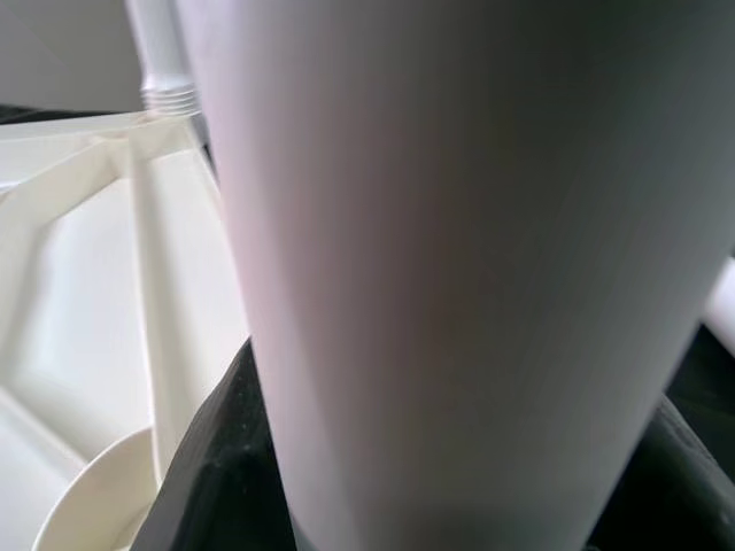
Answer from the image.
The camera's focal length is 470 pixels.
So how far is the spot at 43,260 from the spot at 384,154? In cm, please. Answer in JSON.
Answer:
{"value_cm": 30.9}
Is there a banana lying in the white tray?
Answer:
No, there is no banana in the tray.
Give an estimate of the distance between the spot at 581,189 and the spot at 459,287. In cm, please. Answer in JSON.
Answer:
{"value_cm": 1.6}
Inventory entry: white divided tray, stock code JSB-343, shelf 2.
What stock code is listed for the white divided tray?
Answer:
JSB-343
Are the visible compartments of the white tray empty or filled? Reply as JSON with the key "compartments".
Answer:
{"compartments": "empty"}
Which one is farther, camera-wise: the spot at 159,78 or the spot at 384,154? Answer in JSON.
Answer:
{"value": "spot at 159,78"}
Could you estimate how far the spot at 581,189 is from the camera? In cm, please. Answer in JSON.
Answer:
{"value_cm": 4.5}
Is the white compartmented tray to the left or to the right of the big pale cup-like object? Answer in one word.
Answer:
Left
